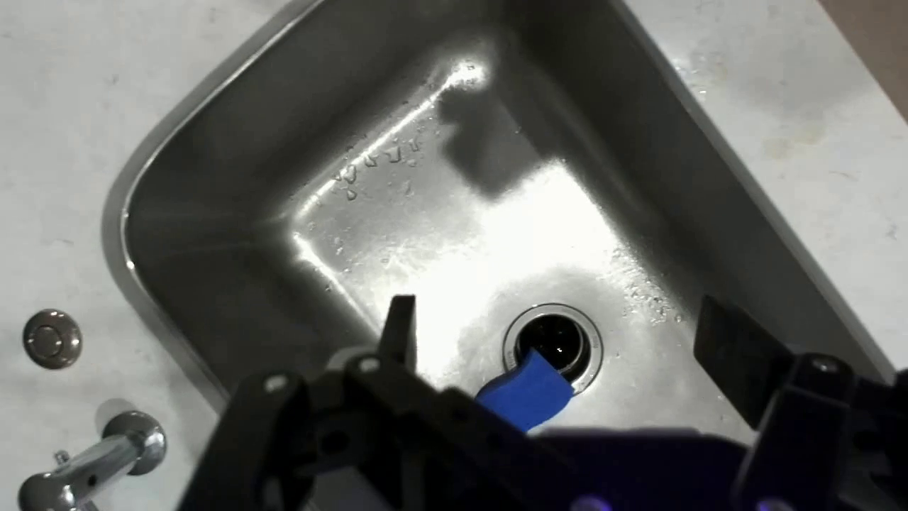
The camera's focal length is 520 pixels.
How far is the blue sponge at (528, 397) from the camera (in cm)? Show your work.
True size: about 7.2 cm
Edge pixels: (505, 373), (548, 418)
Apparent size = sqrt((548 - 505)^2 + (418 - 373)^2) = 62 px
Distance = focal length * true size / apparent size = 520 * 7.2 / 62 = 60.4 cm
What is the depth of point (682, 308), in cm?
60.2
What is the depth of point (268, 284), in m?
0.558
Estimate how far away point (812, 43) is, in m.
0.338
